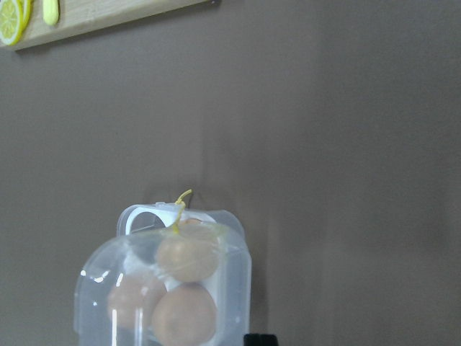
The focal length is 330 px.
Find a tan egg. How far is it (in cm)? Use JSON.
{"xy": [184, 313], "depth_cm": 22.3}
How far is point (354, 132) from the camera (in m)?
0.21
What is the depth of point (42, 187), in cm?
40.5
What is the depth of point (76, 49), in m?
0.37
